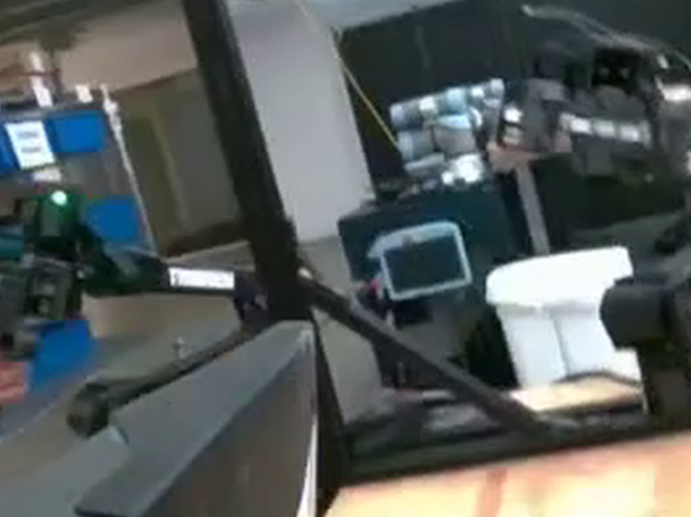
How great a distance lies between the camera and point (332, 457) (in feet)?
3.008

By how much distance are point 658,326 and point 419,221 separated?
210.6 centimetres

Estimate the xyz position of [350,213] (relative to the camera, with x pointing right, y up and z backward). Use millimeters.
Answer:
(27, 159, -3001)

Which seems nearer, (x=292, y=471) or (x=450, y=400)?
(x=292, y=471)

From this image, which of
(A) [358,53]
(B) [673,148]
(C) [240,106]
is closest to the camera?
(B) [673,148]

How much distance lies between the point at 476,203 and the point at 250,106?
202.1 centimetres

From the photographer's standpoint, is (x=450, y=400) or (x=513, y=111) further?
(x=450, y=400)

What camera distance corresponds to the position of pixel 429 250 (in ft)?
9.308

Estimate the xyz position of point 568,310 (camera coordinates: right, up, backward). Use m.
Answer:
(0.634, -0.149, -2.351)

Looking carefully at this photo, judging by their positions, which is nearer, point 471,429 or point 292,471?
point 292,471

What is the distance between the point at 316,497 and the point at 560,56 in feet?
1.644

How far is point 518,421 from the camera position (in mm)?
852

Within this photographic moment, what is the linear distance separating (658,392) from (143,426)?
31.94 inches

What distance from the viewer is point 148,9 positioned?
503.4 cm

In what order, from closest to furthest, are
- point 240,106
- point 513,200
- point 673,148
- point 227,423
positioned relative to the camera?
point 227,423
point 673,148
point 240,106
point 513,200

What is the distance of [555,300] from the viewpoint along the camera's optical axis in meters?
2.367

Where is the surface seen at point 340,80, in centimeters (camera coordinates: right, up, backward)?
(-2.1, 109.2, -516.4)

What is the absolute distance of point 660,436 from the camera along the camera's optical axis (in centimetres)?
81.3

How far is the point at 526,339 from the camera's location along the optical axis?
245.2 centimetres

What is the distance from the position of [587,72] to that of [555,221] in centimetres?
231.1

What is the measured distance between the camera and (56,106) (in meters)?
4.368

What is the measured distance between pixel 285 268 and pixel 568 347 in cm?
167.3

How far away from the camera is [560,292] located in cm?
236.9
